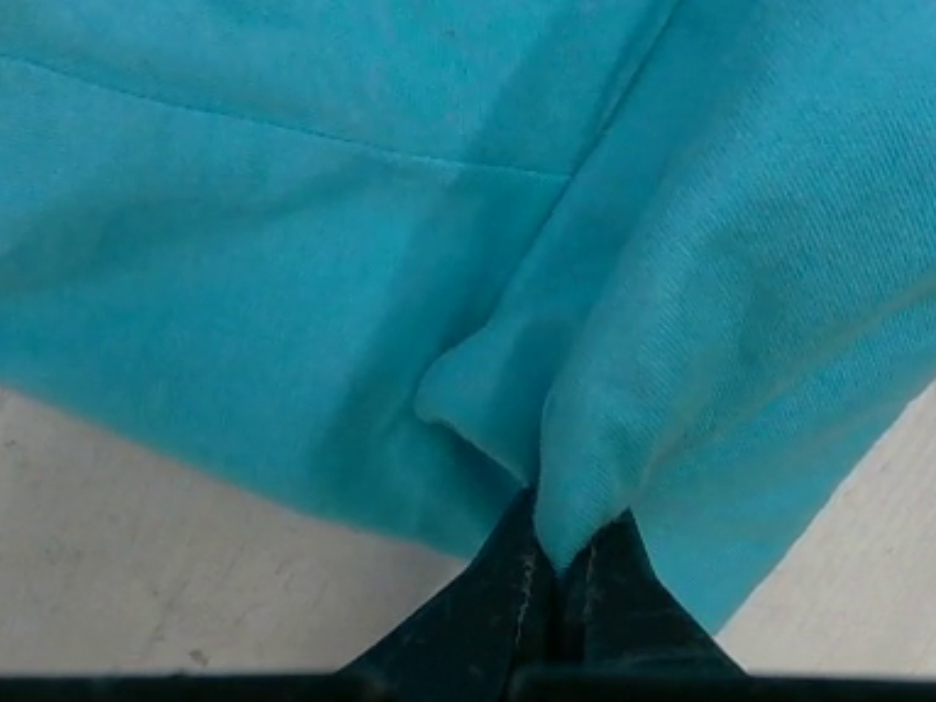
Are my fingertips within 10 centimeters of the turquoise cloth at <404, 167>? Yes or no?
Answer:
yes
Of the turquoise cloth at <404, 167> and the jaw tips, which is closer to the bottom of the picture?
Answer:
the jaw tips
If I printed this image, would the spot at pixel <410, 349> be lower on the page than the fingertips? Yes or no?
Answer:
no
